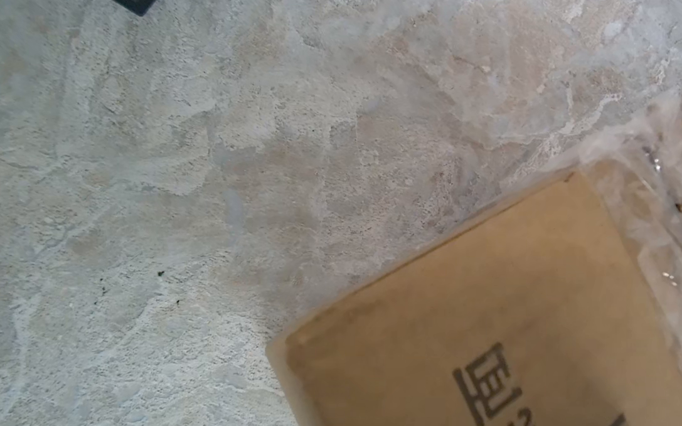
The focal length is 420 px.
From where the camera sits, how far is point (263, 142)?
27.8 centimetres

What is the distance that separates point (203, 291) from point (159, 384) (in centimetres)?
4.7

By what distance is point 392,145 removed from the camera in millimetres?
296

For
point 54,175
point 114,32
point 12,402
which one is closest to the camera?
point 12,402

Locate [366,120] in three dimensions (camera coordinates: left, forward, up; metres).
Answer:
(-0.020, 0.297, 0.059)

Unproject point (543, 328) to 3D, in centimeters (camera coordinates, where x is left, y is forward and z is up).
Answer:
(-4.2, 7.9, -2.2)

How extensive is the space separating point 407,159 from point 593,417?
0.23 m

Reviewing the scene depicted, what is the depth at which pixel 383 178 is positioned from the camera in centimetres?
28.8

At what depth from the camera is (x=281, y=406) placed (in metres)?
0.24

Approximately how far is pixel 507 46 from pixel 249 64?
0.21 m

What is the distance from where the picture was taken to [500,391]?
0.243ft

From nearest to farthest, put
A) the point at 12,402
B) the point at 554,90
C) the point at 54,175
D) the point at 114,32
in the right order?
the point at 12,402 → the point at 54,175 → the point at 114,32 → the point at 554,90

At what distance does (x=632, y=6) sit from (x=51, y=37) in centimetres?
48.9

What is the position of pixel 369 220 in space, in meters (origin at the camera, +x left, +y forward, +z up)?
(-0.021, 0.278, -0.006)

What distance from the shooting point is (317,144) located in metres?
0.28

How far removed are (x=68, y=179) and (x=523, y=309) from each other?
24.7 cm

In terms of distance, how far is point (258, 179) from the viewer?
271mm

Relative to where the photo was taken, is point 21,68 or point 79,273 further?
point 21,68

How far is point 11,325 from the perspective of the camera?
22.9cm

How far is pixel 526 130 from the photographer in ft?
1.07

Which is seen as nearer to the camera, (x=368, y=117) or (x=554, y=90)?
(x=368, y=117)

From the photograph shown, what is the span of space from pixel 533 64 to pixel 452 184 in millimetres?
142

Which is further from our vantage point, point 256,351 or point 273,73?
point 273,73
